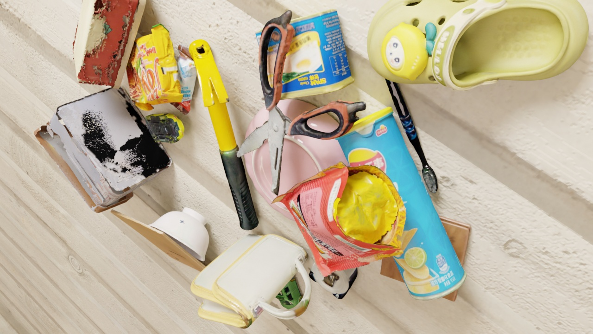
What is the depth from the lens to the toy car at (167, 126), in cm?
71.5
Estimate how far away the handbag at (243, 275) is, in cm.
63.4
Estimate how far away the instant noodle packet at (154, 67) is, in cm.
63.7
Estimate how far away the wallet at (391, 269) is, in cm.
54.1
